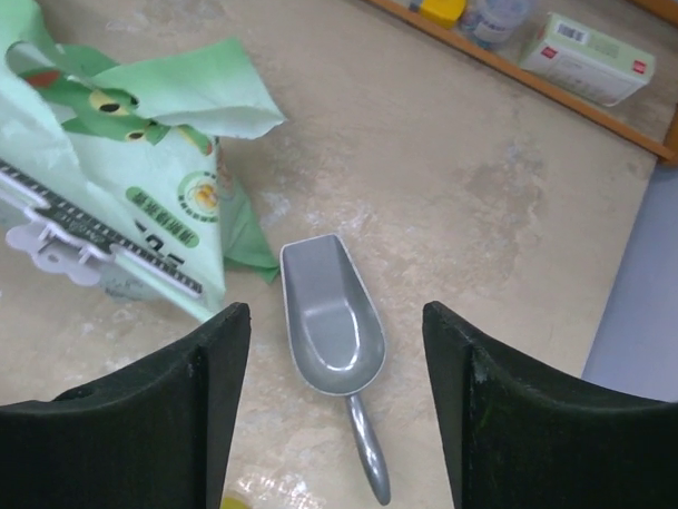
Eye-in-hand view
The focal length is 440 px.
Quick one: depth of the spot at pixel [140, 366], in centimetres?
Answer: 9 cm
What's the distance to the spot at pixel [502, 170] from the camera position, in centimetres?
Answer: 46 cm
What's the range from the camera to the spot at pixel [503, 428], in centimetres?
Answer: 8 cm
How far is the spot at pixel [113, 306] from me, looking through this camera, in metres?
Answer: 0.39 m
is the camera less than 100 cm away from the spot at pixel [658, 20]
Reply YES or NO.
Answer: YES
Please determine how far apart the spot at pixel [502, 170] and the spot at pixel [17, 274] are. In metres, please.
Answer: 0.48 m
